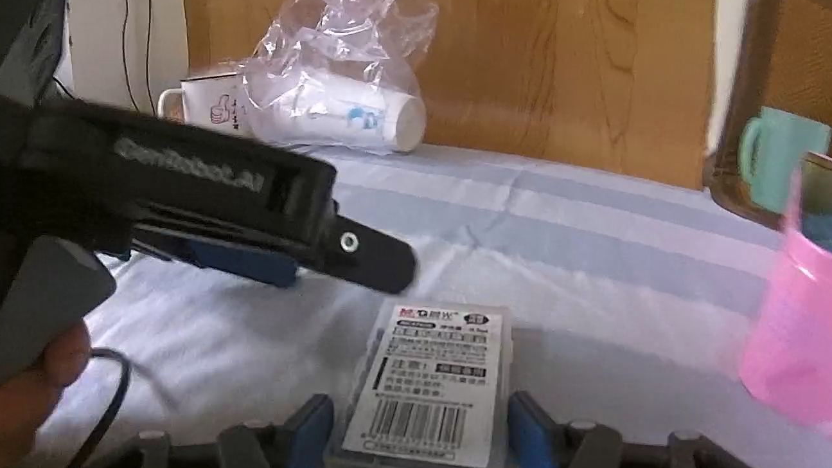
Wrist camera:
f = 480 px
Input: Give the depth of the teal mug @ [775, 141] relative to the camera. A rough figure will do.
Output: I'd say 14 in.
Input: What's your best estimate of how long the barcode label @ [412, 423] is? A rough figure will do.
Output: 1 in, roughly.
Input: Say which is nearer to the lens: the barcode label @ [412, 423] or the white mug @ [211, 103].
Output: Looks like the barcode label.
